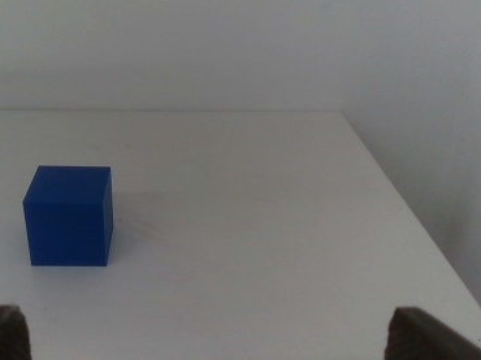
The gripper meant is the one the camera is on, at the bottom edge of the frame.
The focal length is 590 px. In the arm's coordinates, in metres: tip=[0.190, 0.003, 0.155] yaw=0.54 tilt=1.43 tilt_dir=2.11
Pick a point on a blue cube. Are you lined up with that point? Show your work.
Blue cube: pixel (70, 216)
Going straight down, the gripper lands: below the picture
Gap right in the picture ≈ -0.075 m
Gap up in the picture ≈ 0.239 m
Picture right, in the arm's axes = (cos(yaw), sin(yaw)) = (cos(0.54), sin(0.54)) = (0.858, 0.514)
Picture up, in the arm's axes = (-sin(yaw), cos(yaw)) = (-0.514, 0.858)
Move = gap right × picture right + gap up × picture up = -0.075 × (0.858, 0.514) + 0.239 × (-0.514, 0.858) = (-0.187, 0.167) m
New position = tip + move = (0.190, 0.003) + (-0.187, 0.167) = (0.003, 0.170) m
Length of the move = √((-0.187)² + 0.167²) = 0.251 m
Lined up (within 0.02 m)? 0.251 ≥ 0.02, so no
